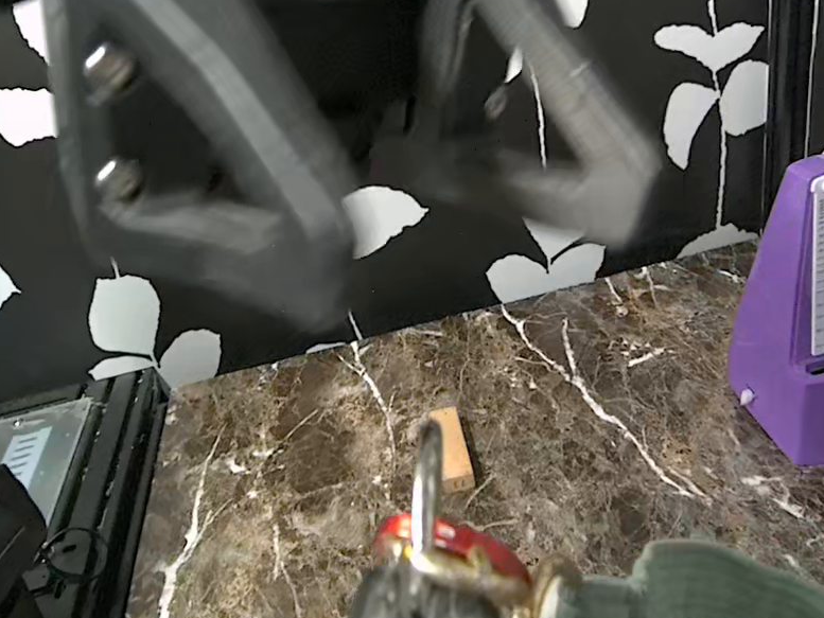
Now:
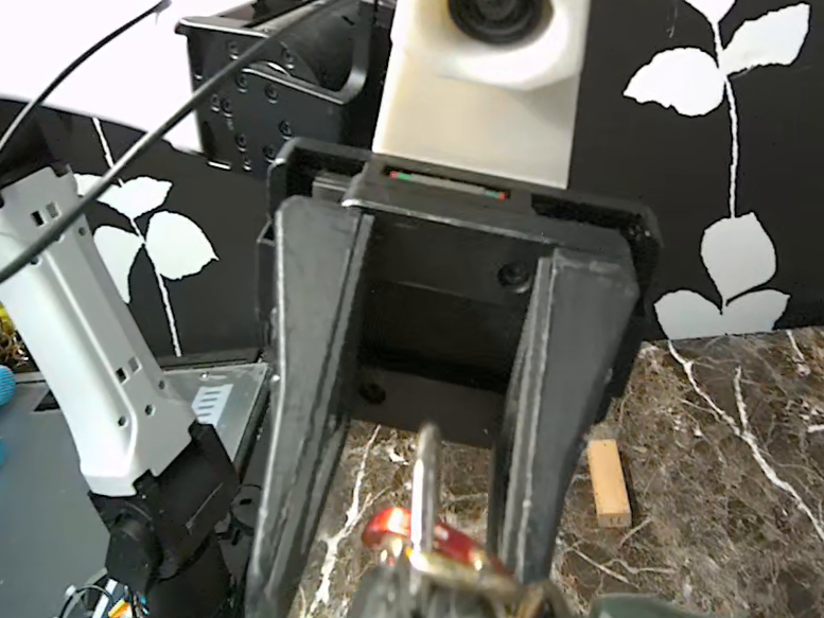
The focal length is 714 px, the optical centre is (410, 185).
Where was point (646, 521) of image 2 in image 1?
[489, 478]
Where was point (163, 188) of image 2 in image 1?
out of view
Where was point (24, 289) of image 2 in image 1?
out of view
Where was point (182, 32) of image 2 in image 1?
moved
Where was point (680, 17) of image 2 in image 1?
out of view
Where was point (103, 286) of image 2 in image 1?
out of view
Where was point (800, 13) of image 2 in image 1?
out of view
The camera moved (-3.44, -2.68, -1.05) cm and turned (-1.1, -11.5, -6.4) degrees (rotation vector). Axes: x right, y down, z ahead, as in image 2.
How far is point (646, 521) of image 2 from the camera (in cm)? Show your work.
Same point in image 1: (489, 478)
Lens distortion: small, but non-square pixels can throw off triangulation
Estimated depth ~ 55.2 cm
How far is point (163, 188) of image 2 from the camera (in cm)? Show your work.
Same point in image 1: out of view, so can't triangulate
Estimated depth ~ 76.0 cm
